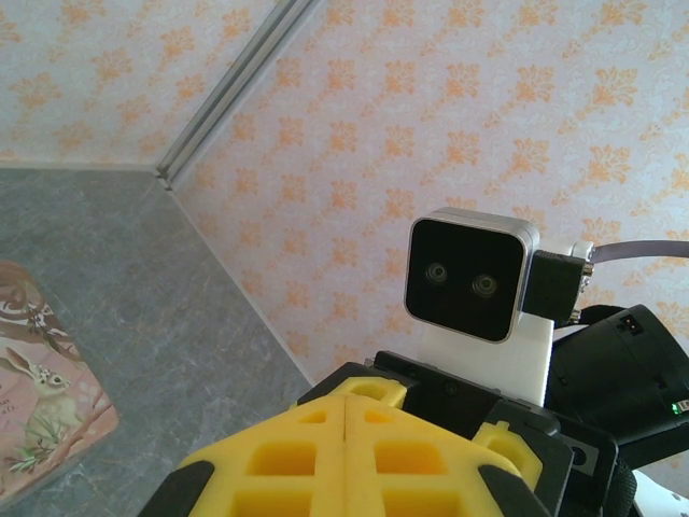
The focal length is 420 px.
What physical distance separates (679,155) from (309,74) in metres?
0.525

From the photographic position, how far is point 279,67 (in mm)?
700

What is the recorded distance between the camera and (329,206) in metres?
0.710

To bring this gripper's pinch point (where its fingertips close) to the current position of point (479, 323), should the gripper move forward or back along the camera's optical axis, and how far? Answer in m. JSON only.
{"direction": "forward", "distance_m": 0.054}

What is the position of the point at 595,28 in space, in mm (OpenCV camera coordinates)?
(323, -290, 527)

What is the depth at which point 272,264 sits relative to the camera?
77.3cm

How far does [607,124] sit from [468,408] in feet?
1.782

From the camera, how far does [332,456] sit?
0.066 meters

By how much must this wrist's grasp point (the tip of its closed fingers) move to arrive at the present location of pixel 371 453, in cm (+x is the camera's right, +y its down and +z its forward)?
(0.4, -0.4, -2.6)

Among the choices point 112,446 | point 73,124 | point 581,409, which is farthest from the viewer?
point 73,124

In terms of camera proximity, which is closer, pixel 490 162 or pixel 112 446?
pixel 112 446

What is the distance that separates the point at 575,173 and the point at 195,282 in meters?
0.563

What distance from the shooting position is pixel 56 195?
0.558m

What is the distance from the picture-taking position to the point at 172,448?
45.6 centimetres

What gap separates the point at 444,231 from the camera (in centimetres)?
14.5

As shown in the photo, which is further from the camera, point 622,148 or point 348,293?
point 348,293

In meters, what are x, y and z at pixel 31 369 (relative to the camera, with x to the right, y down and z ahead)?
(-0.239, 0.086, 0.325)

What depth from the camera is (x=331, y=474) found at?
61 millimetres

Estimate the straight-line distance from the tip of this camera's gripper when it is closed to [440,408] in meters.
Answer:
0.072

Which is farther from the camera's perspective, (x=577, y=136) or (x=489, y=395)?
(x=577, y=136)

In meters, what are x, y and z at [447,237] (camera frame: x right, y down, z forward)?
(0.037, -0.008, 0.145)

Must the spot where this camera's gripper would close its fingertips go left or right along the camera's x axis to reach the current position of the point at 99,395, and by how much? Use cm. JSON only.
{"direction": "left", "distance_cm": 20.1}

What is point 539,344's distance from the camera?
146 millimetres

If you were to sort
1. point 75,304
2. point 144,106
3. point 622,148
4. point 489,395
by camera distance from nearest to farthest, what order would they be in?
1. point 489,395
2. point 75,304
3. point 622,148
4. point 144,106

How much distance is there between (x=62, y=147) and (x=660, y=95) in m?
0.798

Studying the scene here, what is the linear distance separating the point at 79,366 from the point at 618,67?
680mm

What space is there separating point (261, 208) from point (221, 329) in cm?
24.2
